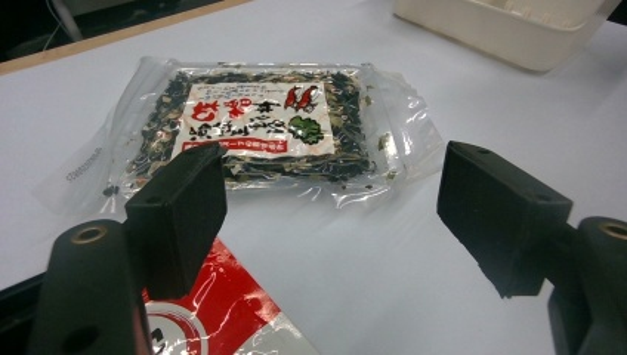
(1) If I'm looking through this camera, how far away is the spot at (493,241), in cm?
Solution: It's about 8 centimetres away.
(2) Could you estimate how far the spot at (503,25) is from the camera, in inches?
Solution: Its depth is about 13 inches.
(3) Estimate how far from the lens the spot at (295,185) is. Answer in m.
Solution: I'd say 0.22 metres.
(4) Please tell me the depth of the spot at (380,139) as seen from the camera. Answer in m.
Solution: It's about 0.25 metres away.
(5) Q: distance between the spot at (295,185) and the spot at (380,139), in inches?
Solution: Roughly 3 inches.
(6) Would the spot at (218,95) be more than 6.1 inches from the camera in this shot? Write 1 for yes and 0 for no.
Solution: 1
